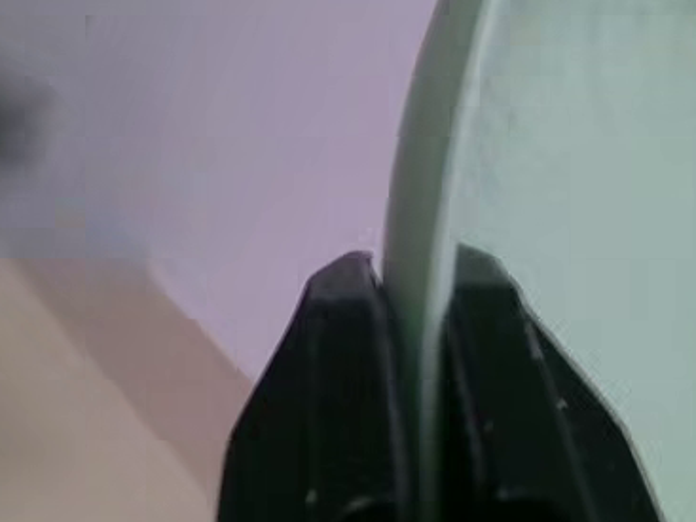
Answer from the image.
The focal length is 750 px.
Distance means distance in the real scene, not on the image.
* **point (556, 186) distance from point (573, 378):** 62 millimeters
* **point (359, 374) vs point (670, 149) nearer:** Point (359, 374)
* **point (332, 295) vs point (556, 186) nearer:** Point (332, 295)
* **depth of point (573, 378):** 69 millimeters
* **depth to point (471, 10):** 78 millimeters
